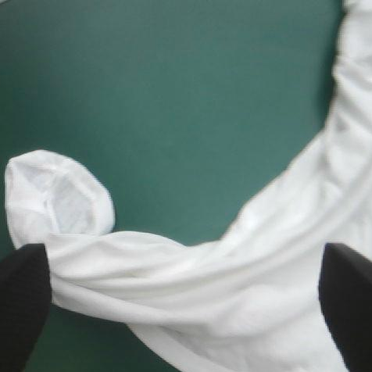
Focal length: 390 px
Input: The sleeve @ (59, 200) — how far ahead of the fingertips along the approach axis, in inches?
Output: Approx. 8.6 in.
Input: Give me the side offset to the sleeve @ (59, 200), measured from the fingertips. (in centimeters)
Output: Roughly 11.4 cm to the left for the sleeve @ (59, 200).
